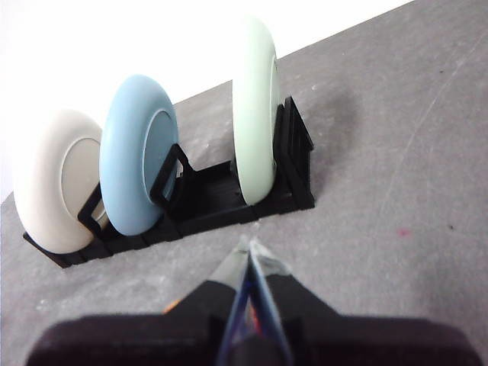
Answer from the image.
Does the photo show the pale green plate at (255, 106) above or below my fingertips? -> above
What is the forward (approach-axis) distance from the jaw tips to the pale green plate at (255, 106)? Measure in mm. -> 176 millimeters
